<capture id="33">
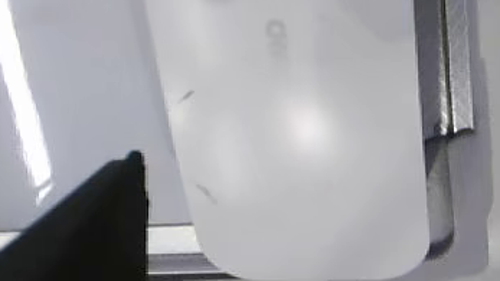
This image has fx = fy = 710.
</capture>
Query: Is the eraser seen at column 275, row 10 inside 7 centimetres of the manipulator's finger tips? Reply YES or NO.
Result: YES
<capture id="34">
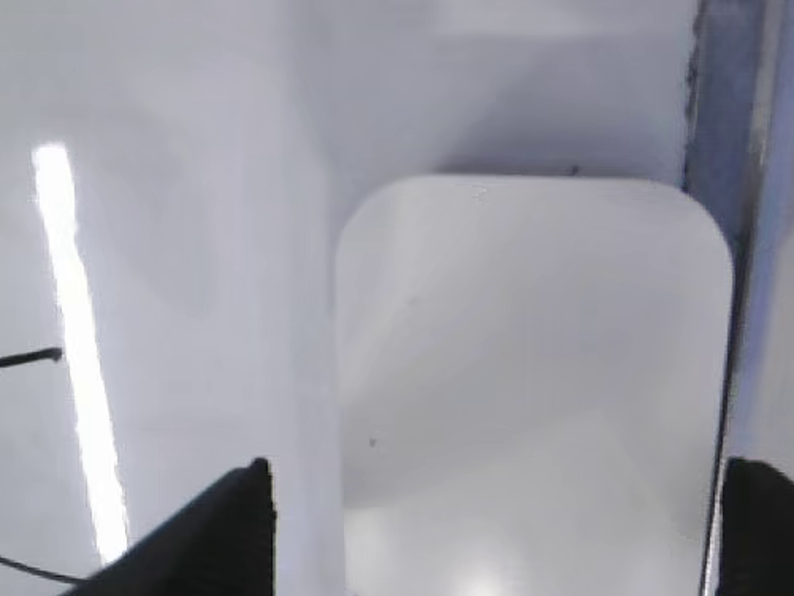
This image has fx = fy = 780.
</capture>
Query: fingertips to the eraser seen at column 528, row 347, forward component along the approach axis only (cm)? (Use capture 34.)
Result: roughly 0.8 centimetres
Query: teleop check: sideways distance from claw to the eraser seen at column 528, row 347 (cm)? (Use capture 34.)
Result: right by 0.6 centimetres
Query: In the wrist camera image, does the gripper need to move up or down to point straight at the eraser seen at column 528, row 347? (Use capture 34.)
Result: up
